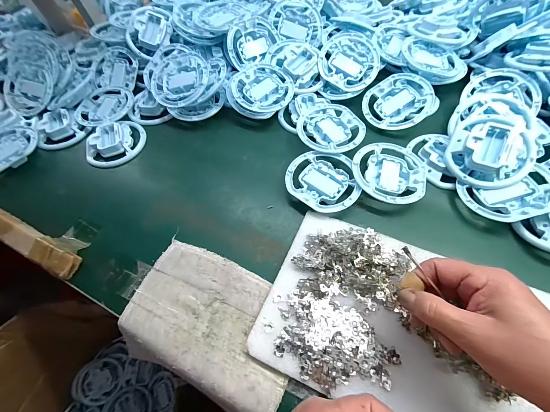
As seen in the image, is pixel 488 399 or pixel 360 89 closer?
pixel 488 399

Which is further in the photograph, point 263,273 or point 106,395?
point 106,395

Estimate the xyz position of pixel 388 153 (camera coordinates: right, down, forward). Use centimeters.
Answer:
(17.1, -7.9, 39.0)

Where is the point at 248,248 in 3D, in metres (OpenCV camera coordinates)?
(-0.036, 0.056, 0.341)

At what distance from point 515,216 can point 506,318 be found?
0.211 m

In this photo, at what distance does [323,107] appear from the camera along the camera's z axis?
17.41 inches

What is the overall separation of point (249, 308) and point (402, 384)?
0.170 m

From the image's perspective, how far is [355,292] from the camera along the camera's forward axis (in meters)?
0.298

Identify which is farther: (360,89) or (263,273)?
(360,89)

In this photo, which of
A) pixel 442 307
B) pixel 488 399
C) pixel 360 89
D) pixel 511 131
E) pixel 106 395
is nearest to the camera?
pixel 442 307

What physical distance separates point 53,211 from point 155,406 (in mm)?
594

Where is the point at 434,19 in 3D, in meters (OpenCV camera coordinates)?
(0.302, -0.352, 0.489)

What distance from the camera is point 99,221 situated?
38.4cm

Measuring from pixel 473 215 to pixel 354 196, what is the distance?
0.549ft

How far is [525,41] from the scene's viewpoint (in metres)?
0.444

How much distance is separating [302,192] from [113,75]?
47.7 centimetres

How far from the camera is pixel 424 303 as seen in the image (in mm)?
208

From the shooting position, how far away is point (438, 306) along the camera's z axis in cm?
20.1

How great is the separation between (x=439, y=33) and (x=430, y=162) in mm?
270

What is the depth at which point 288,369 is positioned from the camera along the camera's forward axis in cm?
25.9

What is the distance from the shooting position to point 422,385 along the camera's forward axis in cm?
25.2

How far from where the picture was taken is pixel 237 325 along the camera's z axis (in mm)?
288

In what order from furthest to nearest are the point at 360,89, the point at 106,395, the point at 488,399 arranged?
the point at 106,395, the point at 360,89, the point at 488,399
